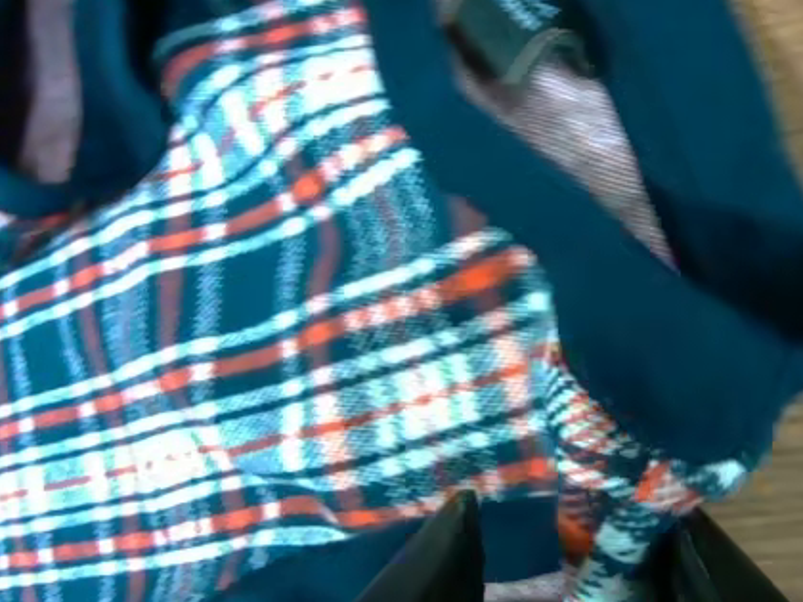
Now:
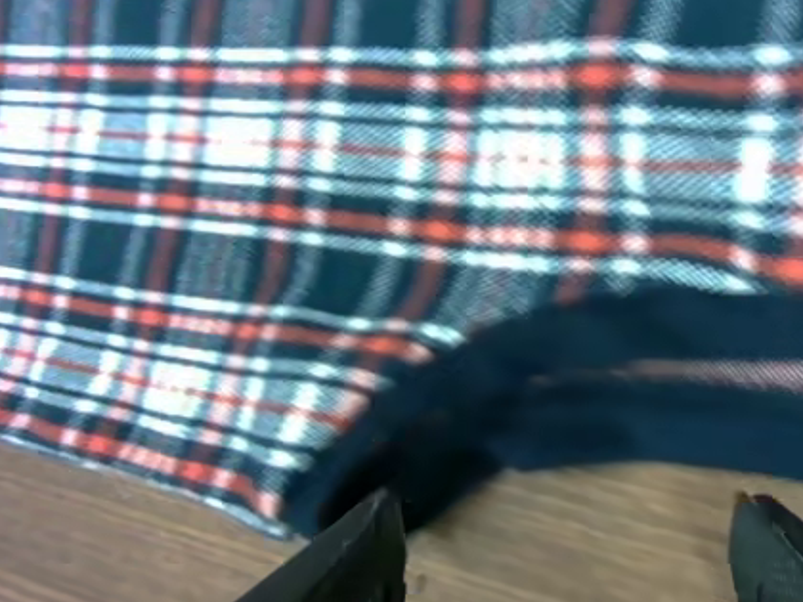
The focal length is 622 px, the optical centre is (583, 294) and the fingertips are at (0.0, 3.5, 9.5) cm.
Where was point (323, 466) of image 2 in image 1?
out of view
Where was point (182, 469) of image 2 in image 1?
out of view
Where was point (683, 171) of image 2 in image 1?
[252, 450]
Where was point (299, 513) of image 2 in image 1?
out of view
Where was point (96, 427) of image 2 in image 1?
out of view
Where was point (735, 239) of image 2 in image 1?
[313, 499]
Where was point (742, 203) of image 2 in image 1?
[294, 472]
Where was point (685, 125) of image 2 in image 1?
[242, 407]
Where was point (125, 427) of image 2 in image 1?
out of view
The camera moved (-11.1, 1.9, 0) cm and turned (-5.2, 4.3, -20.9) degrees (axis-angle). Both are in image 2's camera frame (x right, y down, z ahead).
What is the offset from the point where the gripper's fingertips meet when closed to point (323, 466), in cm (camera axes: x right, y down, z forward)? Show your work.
Same point in image 1: out of view, so can't triangulate
Estimated depth ≈ 14.2 cm
Right of the camera = (x − centre x) × depth ÷ focal length = (323 − 583) × 14.2 ÷ 622 = -5.9 cm
Down from the camera = (y − centre y) × depth ÷ focal length = (466 − 294) × 14.2 ÷ 622 = 3.9 cm
Offset = (right, down, depth) − fingertips = (-5.9, 3.9, 14.2) − (0.0, 3.5, 9.5) = (-5.9, 0.4, 4.7) cm
Would closing now pinch that exact spot? no
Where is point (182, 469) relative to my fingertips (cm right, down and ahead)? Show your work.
Same point in image 1: out of view, so can't triangulate
Estimated depth ≈ 16.7 cm
Right of the camera ≈ -10.9 cm
Down from the camera ≈ 4.8 cm
Offset = (right, down, depth) − fingertips = (-10.9, 4.8, 16.7) − (0.0, 3.5, 9.5) = (-10.9, 1.3, 7.2) cm
Would closing now pinch that exact spot? no
